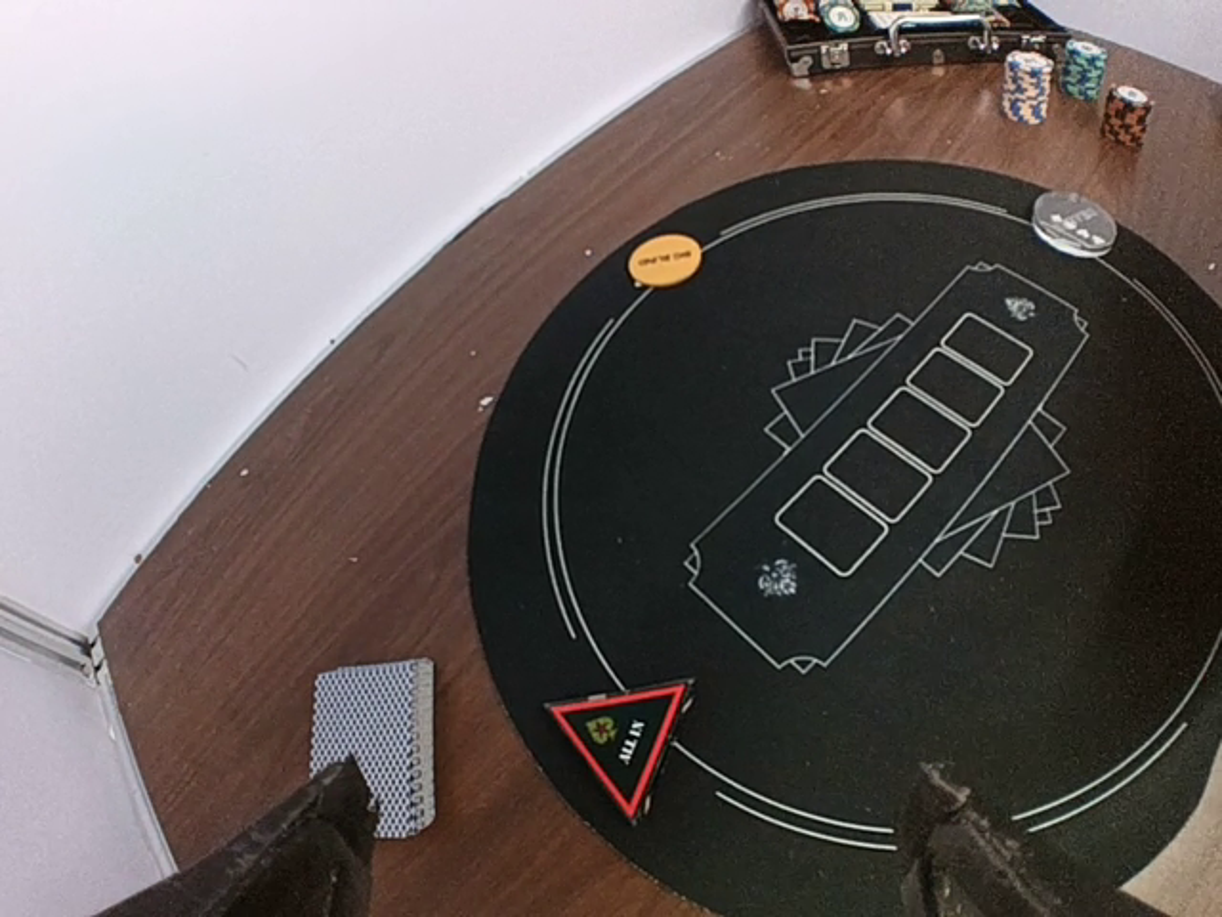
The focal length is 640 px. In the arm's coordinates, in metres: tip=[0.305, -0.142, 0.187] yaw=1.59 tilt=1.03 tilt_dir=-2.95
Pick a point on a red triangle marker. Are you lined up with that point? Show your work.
Red triangle marker: at (621, 738)
Going straight down, the gripper lands at: (750, 831)
Offset right in the image: about -0.053 m
Offset up in the image: about 0.043 m
Image right, in the arm's axes = (cos(yaw), sin(yaw)) = (cos(1.59), sin(1.59)) = (-0.019, 1.000)
Image up, in the arm's axes = (-sin(yaw), cos(yaw)) = (-1.000, -0.019)
Move = offset right * image right + offset up * image up = -0.053 * (-0.019, 1.000) + 0.043 * (-1.000, -0.019) = (-0.042, -0.054) m
Target = tip + move = (0.305, -0.142) + (-0.042, -0.054) = (0.263, -0.196) m
Length of the move = sqrt((-0.042)^2 + (-0.054)^2) = 0.068 m
Lined up (within 0.02 m)? 0.068 >= 0.02, so no
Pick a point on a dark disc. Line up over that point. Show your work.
Dark disc: at (1074, 222)
Going straight down, the gripper lands at: (750, 831)
Offset right in the image: about 0.262 m
Offset up in the image: about 0.324 m
Image right, in the arm's axes = (cos(yaw), sin(yaw)) = (cos(1.59), sin(1.59)) = (-0.019, 1.000)
Image up, in the arm's axes = (-sin(yaw), cos(yaw)) = (-1.000, -0.019)
Move = offset right * image right + offset up * image up = 0.262 * (-0.019, 1.000) + 0.324 * (-1.000, -0.019) = (-0.329, 0.256) m
Target = tip + move = (0.305, -0.142) + (-0.329, 0.256) = (-0.024, 0.114) m
Length of the move = sqrt((-0.329)^2 + 0.256^2) = 0.417 m
Lined up before the move (within 0.02 m)? 0.417 >= 0.02, so no
